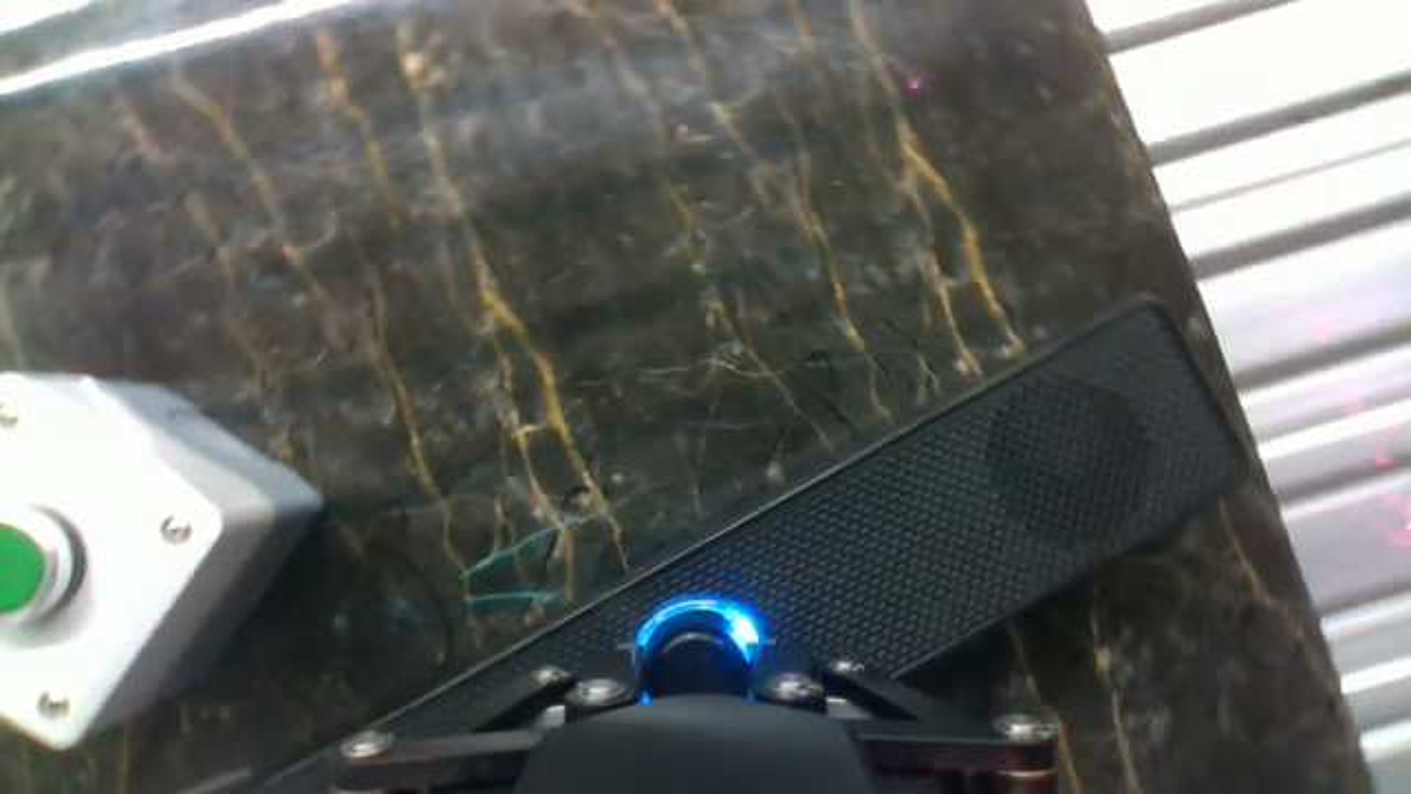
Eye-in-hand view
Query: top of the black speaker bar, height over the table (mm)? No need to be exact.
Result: ~56 millimetres
